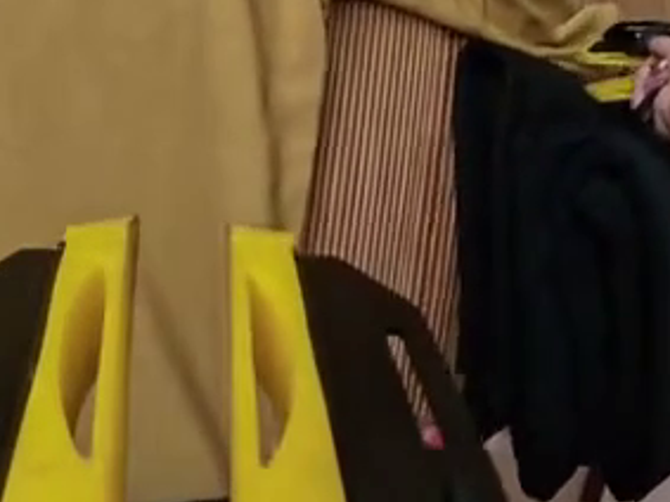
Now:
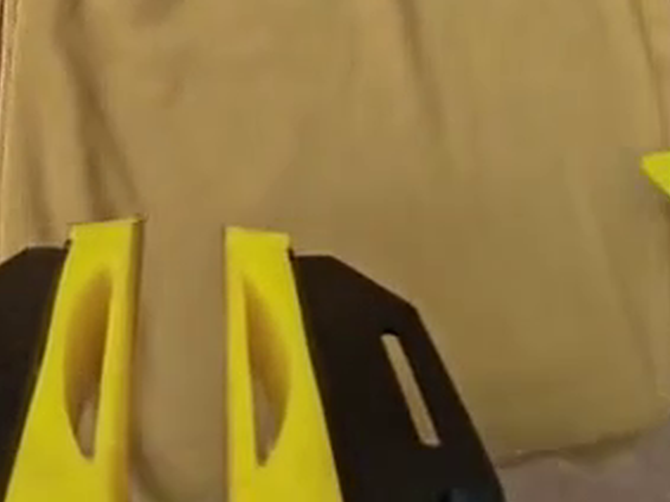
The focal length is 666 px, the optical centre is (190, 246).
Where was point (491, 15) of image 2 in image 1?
[4, 47]
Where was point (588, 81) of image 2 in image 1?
[147, 128]
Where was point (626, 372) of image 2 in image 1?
[173, 457]
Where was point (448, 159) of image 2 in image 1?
out of view
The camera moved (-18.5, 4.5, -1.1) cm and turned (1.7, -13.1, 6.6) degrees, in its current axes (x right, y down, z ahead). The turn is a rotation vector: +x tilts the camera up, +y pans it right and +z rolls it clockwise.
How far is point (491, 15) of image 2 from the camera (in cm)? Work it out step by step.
In image 1: (4, 47)
Lens distortion: too large to triangulate
Depth ≈ 31.8 cm
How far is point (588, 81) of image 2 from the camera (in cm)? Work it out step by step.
In image 1: (147, 128)
Lens distortion: too large to triangulate
Depth ≈ 34.4 cm
